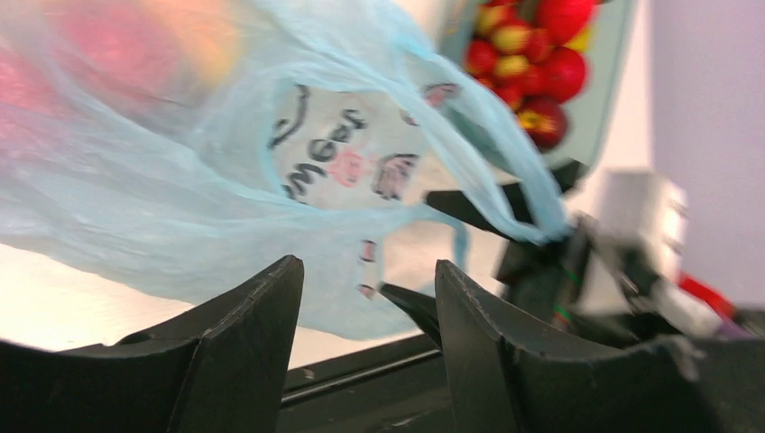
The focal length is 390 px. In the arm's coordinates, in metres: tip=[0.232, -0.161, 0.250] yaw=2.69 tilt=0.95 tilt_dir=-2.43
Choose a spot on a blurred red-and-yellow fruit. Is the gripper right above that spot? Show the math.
Blurred red-and-yellow fruit: pixel (117, 63)
Going straight down, the gripper lands at: (249, 229)
Offset right in the image ≈ -0.102 m
Offset up in the image ≈ 0.136 m
Image right, in the arm's axes = (cos(yaw), sin(yaw)) = (cos(2.69), sin(2.69)) = (-0.900, 0.436)
Image up, in the arm's axes = (-sin(yaw), cos(yaw)) = (-0.436, -0.900)
Move = offset right × image right + offset up × image up = -0.102 × (-0.900, 0.436) + 0.136 × (-0.436, -0.900) = (0.033, -0.167) m
Goal = tip + move = (0.232, -0.161) + (0.033, -0.167) = (0.265, -0.328) m
Distance to move = √(0.033² + (-0.167)²) = 0.170 m
Lined up (within 0.02 m)? 0.170 ≥ 0.02, so no
